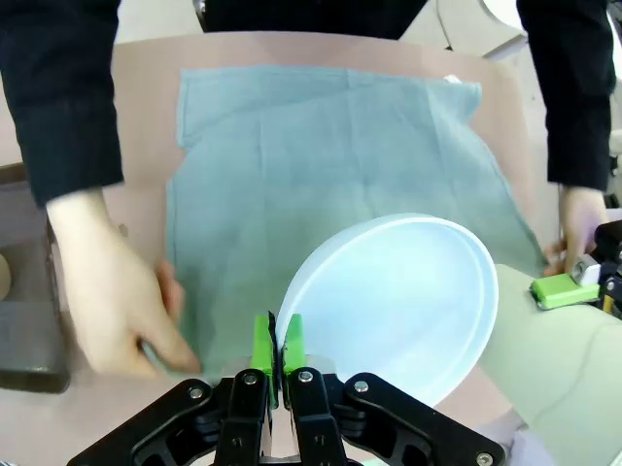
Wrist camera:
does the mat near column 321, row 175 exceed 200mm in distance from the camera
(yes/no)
Yes.
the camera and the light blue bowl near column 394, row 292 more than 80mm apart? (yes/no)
Yes.
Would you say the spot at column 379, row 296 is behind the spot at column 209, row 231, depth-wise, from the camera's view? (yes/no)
No.
